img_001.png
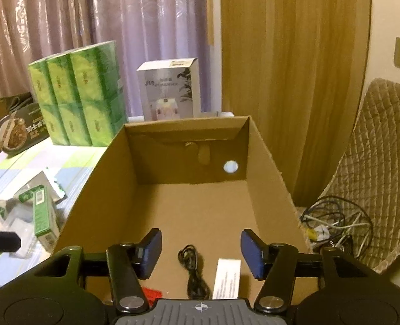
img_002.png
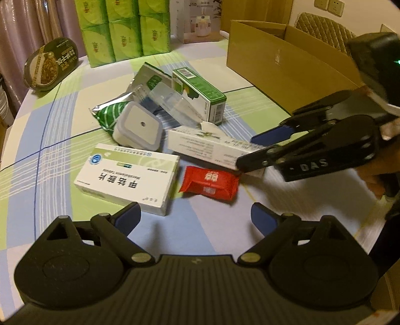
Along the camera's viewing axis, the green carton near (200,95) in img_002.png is 25.6 cm out.
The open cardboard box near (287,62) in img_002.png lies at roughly 26.6 cm from the camera.
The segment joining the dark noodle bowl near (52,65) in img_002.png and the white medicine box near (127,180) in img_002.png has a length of 46.1 cm.
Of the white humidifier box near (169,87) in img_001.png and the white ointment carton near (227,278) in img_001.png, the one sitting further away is the white humidifier box.
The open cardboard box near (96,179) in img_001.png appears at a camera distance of 27.3 cm.
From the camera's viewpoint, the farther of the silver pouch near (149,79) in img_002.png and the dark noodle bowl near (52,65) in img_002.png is the dark noodle bowl.
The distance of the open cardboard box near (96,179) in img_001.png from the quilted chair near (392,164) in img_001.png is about 65.7 cm.
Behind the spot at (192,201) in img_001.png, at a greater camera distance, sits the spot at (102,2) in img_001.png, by 76.8 cm.
